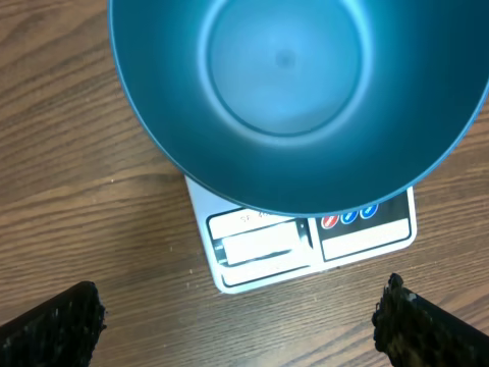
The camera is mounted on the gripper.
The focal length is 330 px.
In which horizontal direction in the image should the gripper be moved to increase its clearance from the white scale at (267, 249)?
left

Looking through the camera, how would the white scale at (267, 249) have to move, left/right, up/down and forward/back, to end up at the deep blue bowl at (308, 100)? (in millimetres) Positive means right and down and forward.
(24, -97, -28)

